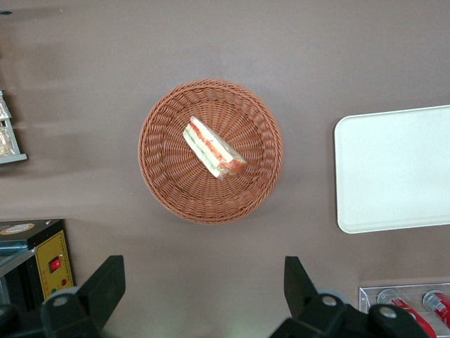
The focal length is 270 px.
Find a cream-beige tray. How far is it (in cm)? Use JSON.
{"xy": [393, 170], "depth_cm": 59.5}
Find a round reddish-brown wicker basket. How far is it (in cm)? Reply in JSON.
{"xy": [164, 177], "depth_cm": 59.5}
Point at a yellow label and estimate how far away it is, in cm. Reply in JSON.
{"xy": [50, 264], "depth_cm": 59.0}
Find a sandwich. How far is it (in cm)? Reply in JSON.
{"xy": [211, 148], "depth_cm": 50.3}
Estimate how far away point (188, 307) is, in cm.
67.3
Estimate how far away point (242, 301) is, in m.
0.666
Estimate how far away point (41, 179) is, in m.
0.623
